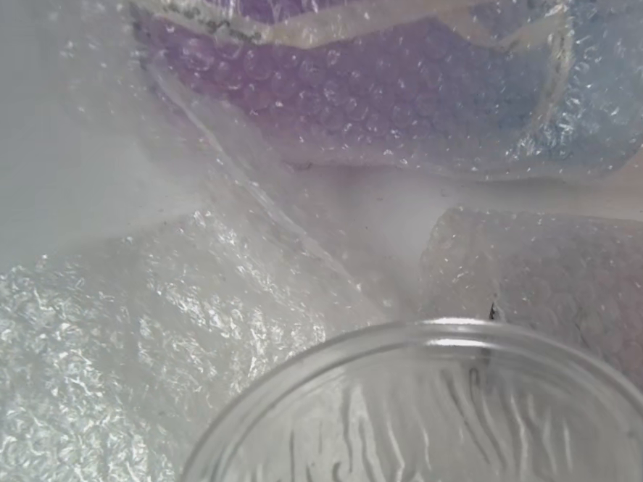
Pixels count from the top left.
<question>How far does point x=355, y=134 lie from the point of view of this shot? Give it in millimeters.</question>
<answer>Depth: 223 millimeters.</answer>
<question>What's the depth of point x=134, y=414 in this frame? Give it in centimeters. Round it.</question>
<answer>Maybe 21 centimeters.</answer>
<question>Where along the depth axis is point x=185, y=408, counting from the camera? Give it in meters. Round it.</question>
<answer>Approximately 0.22 meters.</answer>
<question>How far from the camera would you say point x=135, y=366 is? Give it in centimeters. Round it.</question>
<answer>Its depth is about 22 centimeters.</answer>
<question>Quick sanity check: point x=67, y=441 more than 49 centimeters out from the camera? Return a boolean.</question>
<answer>false</answer>
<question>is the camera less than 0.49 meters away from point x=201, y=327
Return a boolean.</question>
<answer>true</answer>
